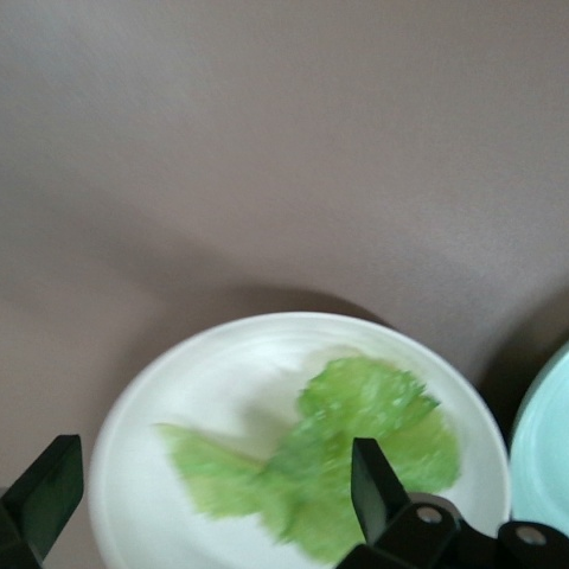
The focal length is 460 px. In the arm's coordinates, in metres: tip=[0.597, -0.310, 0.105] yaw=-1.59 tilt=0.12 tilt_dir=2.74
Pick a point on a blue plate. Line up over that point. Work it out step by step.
Blue plate: pixel (567, 439)
Where the gripper would land: (234, 370)
Gap right in the image: about 0.178 m
Gap up in the image: about -0.037 m
Image right, in the arm's axes = (cos(yaw), sin(yaw)) = (cos(-1.59), sin(-1.59)) = (-0.019, -1.000)
Image up, in the arm's axes = (-sin(yaw), cos(yaw)) = (1.000, -0.019)
Move = gap right * image right + gap up * image up = 0.178 * (-0.019, -1.000) + (-0.037) * (1.000, -0.019) = (-0.040, -0.177) m
Goal = tip + move = (0.597, -0.310) + (-0.040, -0.177) = (0.557, -0.487) m
Distance to move = sqrt((-0.040)^2 + (-0.177)^2) = 0.181 m
Lined up before the move (within 0.02 m)? 0.181 >= 0.02, so no
